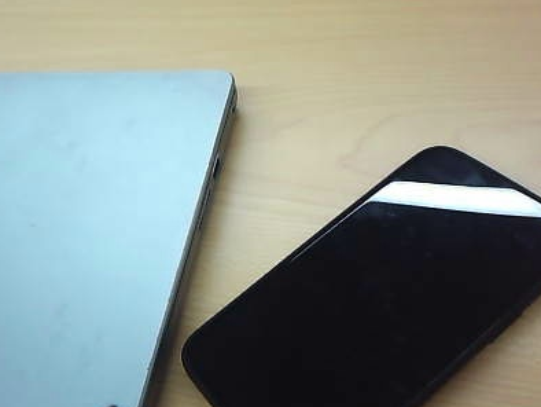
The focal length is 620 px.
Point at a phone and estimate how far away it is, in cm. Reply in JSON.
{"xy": [387, 310], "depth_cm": 25.1}
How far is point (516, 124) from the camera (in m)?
0.313
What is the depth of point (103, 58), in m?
0.427
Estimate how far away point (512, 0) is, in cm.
37.4
